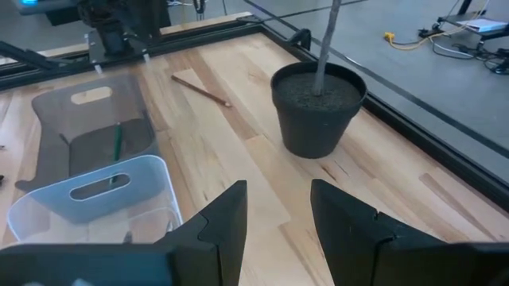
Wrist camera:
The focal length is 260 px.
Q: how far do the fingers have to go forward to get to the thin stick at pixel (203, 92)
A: The remaining forward travel before the fingers are even with the thin stick at pixel (203, 92) is 16.0 in.
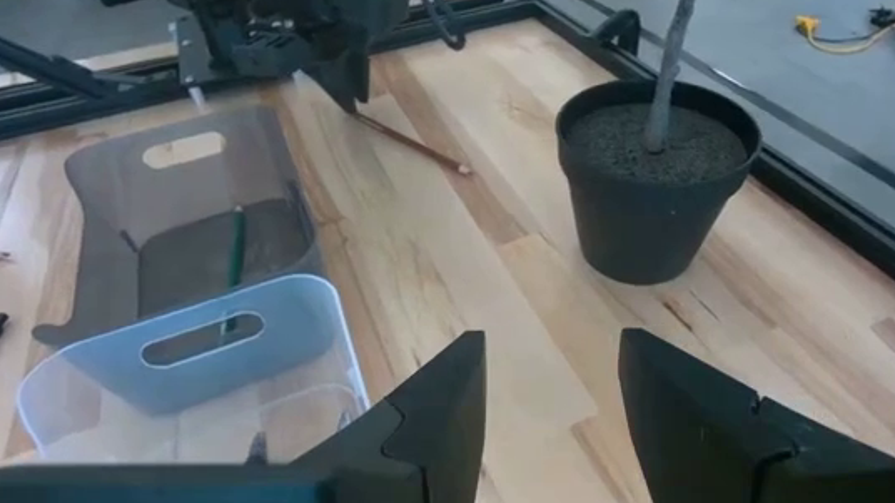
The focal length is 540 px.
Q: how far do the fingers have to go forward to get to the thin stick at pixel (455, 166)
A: The remaining forward travel before the fingers are even with the thin stick at pixel (455, 166) is 14.8 in.
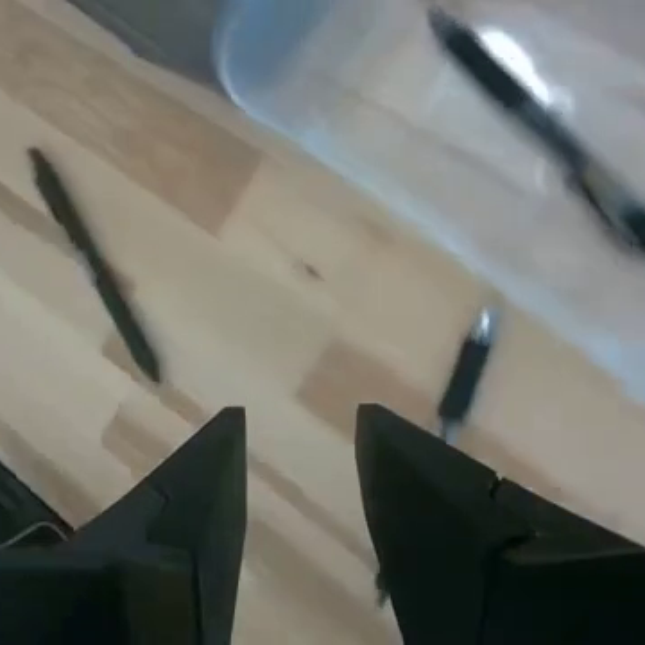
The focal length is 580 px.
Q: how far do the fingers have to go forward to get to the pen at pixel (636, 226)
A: The remaining forward travel before the fingers are even with the pen at pixel (636, 226) is 5.0 in.
